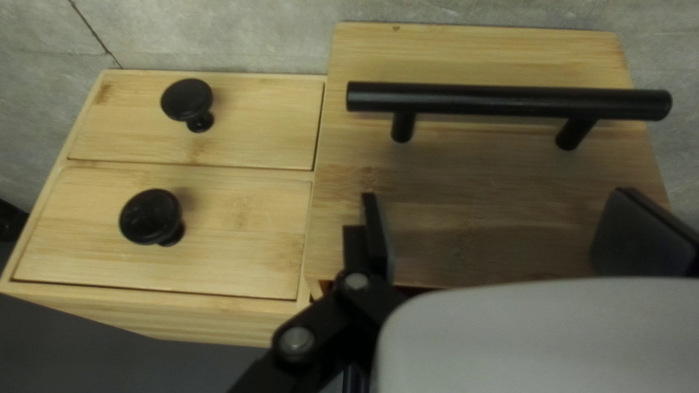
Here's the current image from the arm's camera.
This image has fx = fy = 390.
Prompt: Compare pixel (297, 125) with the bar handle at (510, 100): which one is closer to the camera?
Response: The bar handle at (510, 100).

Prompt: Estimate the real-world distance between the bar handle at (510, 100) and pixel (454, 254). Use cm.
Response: Roughly 6.0cm.

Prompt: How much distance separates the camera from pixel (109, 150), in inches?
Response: Roughly 10.9in.

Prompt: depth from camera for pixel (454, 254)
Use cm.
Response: Roughly 14.7cm.

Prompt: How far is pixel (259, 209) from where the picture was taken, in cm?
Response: Roughly 25.2cm.

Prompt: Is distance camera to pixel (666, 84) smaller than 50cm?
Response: Yes.

